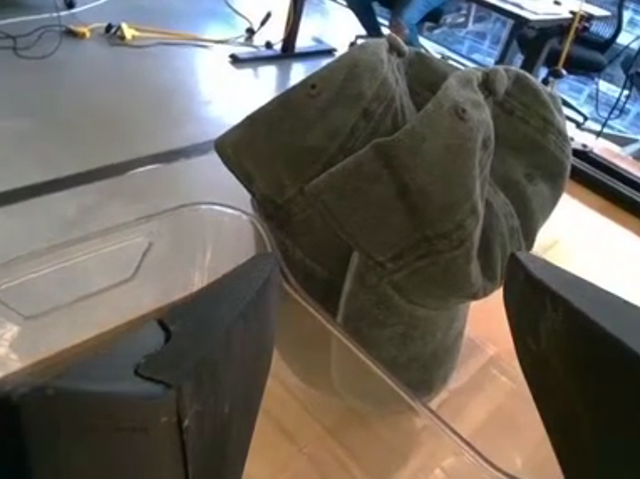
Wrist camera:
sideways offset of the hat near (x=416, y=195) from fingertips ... right by 28 mm
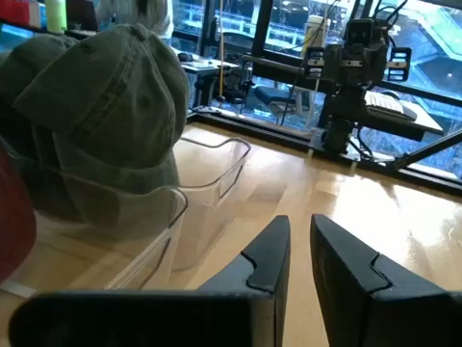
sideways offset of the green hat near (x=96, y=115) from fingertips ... left by 169 mm
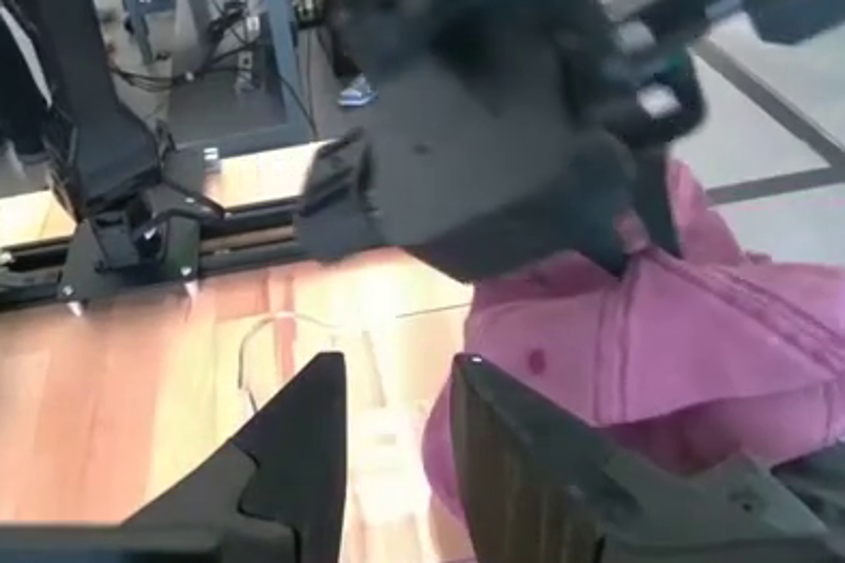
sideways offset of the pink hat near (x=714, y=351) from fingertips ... right by 128 mm
